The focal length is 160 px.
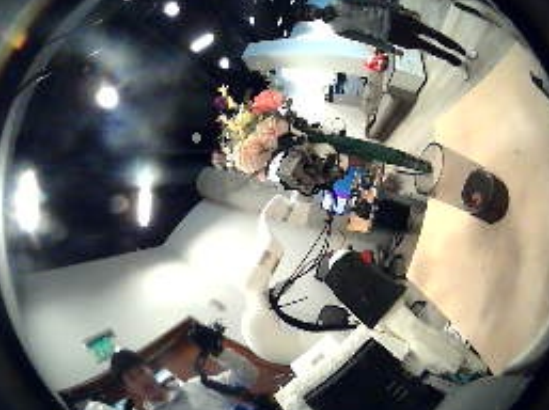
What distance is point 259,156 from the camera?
0.335m

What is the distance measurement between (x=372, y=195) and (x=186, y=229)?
2.986 meters

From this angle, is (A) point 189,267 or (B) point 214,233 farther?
(B) point 214,233

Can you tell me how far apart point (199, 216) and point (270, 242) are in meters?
3.021

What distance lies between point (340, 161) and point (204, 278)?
2.251m

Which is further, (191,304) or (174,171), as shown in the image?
(174,171)

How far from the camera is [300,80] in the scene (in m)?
3.902

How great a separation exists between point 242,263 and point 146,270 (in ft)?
4.878

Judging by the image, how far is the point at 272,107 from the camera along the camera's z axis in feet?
1.059

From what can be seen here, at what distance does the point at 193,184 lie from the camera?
3.310m

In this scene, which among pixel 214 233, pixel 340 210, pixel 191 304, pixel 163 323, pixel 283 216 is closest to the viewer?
pixel 283 216

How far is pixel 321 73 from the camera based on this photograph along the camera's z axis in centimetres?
360.5

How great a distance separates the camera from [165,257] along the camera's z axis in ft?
7.300

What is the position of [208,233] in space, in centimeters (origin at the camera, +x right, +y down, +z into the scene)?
(-116.8, 49.7, 271.6)

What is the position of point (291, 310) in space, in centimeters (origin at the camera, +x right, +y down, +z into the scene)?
(18.5, 123.5, 165.9)

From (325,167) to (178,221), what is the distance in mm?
3446

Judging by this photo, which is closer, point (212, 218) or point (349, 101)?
point (212, 218)

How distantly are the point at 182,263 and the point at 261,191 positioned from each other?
5.787ft

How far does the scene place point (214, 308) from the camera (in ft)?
5.197

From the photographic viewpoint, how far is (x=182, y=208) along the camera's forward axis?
10.216ft

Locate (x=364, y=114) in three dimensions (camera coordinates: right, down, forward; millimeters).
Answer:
(2373, -2490, 3639)

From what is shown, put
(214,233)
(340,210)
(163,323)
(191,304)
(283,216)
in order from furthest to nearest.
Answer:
(214,233), (340,210), (191,304), (163,323), (283,216)

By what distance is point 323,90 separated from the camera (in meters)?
3.783
